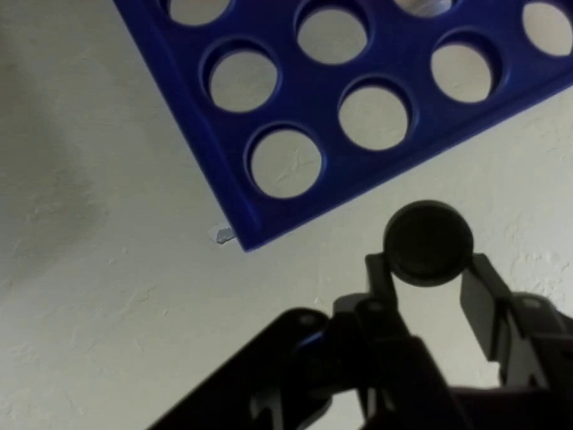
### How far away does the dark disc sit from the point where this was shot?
169 mm

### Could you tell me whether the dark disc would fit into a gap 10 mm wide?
no

